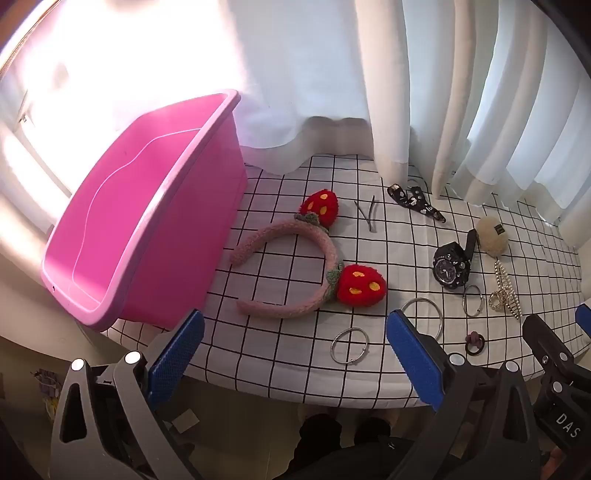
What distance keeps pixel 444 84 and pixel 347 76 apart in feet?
0.53

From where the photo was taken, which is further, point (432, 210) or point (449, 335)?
point (432, 210)

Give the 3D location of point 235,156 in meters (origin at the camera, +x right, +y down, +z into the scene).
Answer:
(-0.097, -0.146, 0.336)

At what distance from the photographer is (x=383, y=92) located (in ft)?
0.77

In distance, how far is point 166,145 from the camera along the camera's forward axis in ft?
1.22

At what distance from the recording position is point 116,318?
0.13 metres

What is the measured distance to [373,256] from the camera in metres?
0.33

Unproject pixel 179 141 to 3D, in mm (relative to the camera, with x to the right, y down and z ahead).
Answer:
(-225, -205, 364)

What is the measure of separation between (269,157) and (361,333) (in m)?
0.33

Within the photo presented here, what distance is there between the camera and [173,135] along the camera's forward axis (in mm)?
352

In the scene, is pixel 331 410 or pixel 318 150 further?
pixel 331 410

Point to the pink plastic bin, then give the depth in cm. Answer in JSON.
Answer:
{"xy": [192, 236], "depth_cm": 25.5}

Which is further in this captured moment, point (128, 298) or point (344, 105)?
point (344, 105)

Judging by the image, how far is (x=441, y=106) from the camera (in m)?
0.23

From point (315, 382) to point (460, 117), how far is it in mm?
406

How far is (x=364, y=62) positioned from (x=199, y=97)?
0.839 ft

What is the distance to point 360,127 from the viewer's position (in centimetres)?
37.7

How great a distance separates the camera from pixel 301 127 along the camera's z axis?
0.39 m
